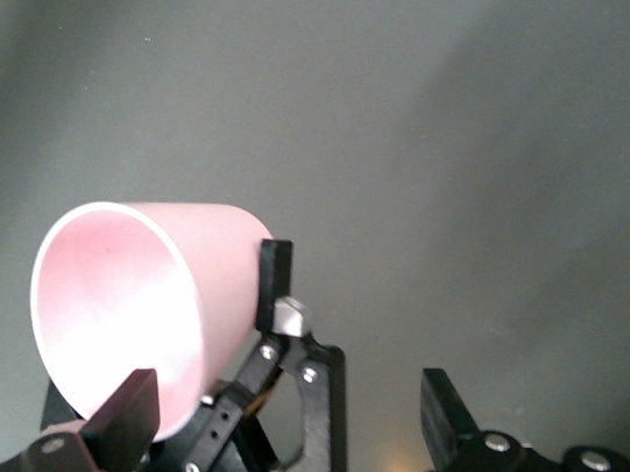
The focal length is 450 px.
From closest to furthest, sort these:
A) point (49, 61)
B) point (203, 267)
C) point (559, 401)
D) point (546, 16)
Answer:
point (203, 267)
point (546, 16)
point (49, 61)
point (559, 401)

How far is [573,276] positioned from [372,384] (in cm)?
32.4

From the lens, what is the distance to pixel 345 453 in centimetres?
20.4

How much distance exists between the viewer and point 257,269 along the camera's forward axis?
192 mm

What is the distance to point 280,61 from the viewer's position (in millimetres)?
531

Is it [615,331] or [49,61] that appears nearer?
[49,61]

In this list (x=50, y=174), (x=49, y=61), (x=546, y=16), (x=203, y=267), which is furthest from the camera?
(x=50, y=174)

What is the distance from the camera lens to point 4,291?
2.227 ft

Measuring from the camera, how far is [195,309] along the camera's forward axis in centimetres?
14.7

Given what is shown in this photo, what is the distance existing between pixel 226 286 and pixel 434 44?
454mm

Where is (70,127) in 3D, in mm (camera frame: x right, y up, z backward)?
(-319, 142, -577)

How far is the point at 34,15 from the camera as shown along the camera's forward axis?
0.529 meters

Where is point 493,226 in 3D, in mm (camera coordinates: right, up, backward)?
(232, 13, -587)

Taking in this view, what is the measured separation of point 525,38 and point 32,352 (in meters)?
0.836

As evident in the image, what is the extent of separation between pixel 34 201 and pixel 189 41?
0.317 meters

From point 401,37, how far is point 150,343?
0.450 m

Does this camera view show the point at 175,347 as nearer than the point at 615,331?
Yes

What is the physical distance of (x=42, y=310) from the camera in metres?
0.176

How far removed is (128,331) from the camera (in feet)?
0.660

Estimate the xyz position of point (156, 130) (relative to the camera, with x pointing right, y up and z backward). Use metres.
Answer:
(-0.203, 0.135, -0.572)

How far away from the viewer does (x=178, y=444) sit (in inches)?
7.72

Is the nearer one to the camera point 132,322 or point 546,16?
point 132,322

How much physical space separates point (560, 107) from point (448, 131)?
5.15 inches
